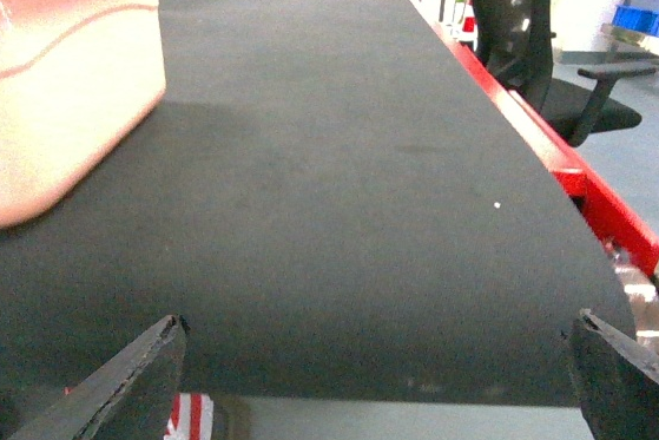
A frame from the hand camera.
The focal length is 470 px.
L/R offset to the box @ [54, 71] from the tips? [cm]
About 18.1 centimeters to the left.

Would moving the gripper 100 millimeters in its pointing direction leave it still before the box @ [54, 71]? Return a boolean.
True

